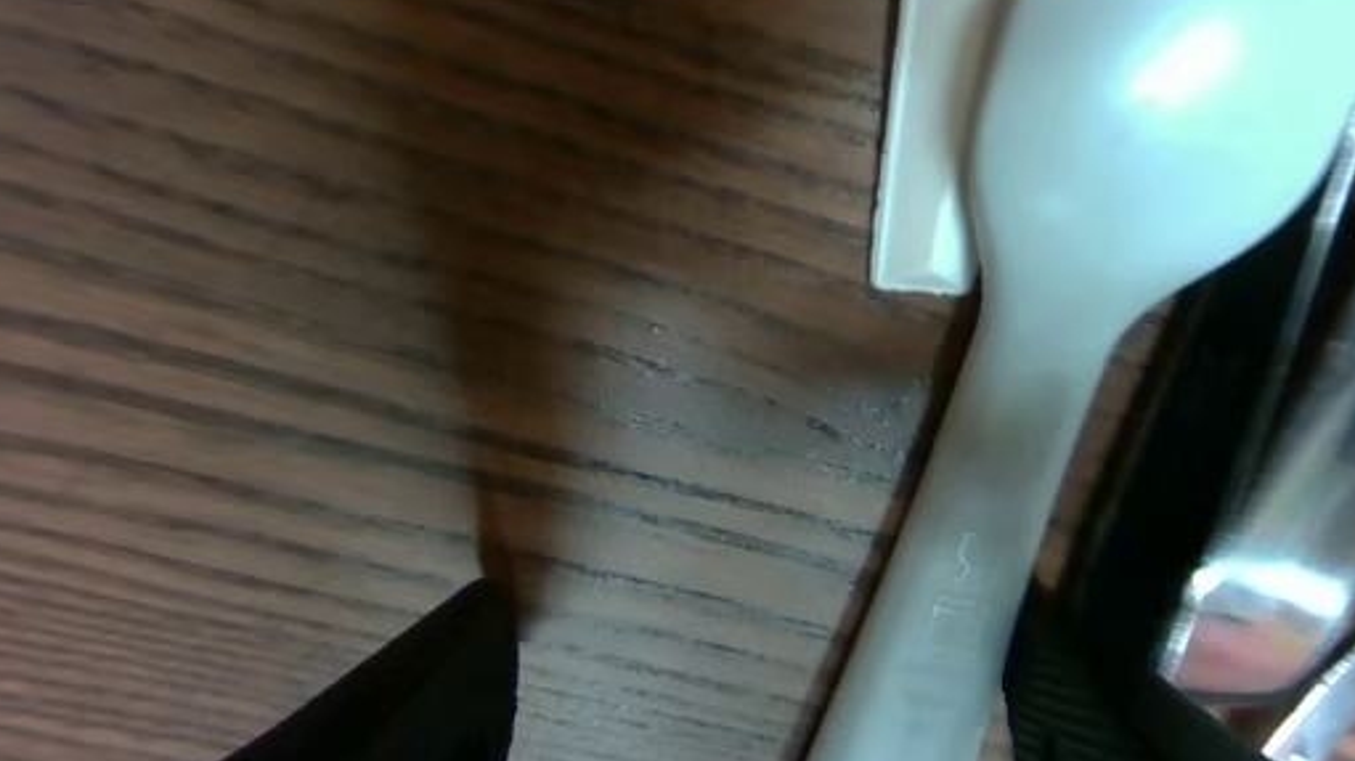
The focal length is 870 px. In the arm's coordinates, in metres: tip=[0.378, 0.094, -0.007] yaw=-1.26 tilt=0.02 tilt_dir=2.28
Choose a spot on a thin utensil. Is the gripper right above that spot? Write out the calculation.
Thin utensil: pixel (1191, 22)
Where the gripper would land: (757, 613)
Offset right in the picture ≈ 0.028 m
Offset up in the picture ≈ 0.065 m
Picture right, in the arm's axes = (cos(yaw), sin(yaw)) = (cos(-1.26), sin(-1.26)) = (0.306, -0.952)
Picture up, in the arm's axes = (-sin(yaw), cos(yaw)) = (0.952, 0.306)
Move = offset right × picture right + offset up × picture up = 0.028 × (0.306, -0.952) + 0.065 × (0.952, 0.306) = (0.070, -0.007) m
Goal = tip + move = (0.378, 0.094) + (0.070, -0.007) = (0.448, 0.087) m
Distance to move = √(0.070² + (-0.007)²) = 0.070 m
Lined up (within 0.02 m)? 0.070 ≥ 0.02, so no
